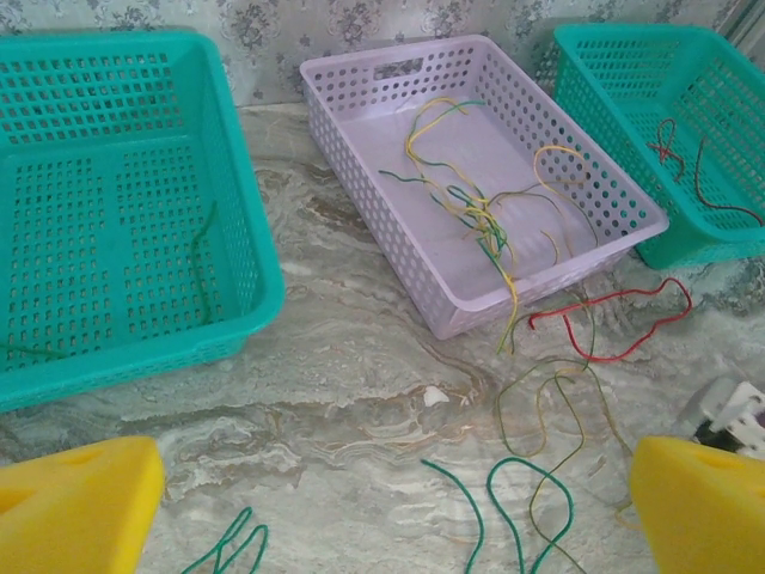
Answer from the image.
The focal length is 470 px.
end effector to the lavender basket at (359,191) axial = 396 mm
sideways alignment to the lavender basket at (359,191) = left 35 mm
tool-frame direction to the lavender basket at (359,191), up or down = down
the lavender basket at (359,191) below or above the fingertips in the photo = above
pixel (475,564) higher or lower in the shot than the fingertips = lower
